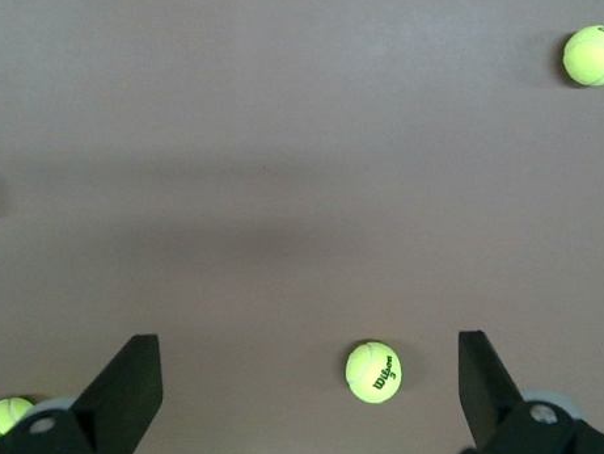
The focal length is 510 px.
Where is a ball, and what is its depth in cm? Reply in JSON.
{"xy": [595, 58], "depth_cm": 55.1}
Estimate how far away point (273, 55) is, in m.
0.599
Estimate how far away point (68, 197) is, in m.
0.617
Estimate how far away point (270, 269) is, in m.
0.635
